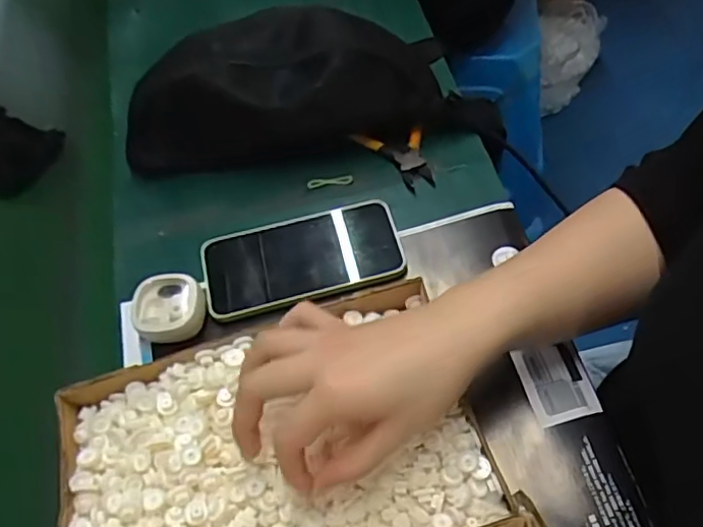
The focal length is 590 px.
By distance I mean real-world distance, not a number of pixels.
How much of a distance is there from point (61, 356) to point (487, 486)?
0.545 metres

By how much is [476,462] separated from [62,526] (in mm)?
247

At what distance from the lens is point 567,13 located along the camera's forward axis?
4.598ft

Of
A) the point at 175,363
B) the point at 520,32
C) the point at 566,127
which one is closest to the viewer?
the point at 175,363

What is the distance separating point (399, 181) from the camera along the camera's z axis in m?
0.531

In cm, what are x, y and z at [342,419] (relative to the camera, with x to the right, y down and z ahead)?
(-0.4, 8.6, 32.2)

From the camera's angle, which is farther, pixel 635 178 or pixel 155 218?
pixel 155 218

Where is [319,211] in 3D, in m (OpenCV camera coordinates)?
(-0.025, -0.044, 0.518)

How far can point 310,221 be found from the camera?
0.509 m

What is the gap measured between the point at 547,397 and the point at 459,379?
0.120 metres

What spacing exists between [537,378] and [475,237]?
0.446ft

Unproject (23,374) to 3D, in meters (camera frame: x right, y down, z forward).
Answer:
(-0.354, 0.123, 0.684)

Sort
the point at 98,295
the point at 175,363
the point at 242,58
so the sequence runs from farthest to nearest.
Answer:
the point at 98,295 > the point at 242,58 > the point at 175,363

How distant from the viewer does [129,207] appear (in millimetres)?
553

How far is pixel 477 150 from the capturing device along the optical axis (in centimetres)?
54.4

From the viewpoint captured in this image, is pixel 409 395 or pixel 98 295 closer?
pixel 409 395

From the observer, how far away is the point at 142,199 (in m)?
0.557

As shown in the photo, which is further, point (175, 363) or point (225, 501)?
point (175, 363)

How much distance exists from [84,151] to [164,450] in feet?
1.252

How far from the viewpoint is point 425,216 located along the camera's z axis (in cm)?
51.5

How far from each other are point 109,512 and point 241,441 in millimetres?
92

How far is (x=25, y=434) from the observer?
68.9 centimetres

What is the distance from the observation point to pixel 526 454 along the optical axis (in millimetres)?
397
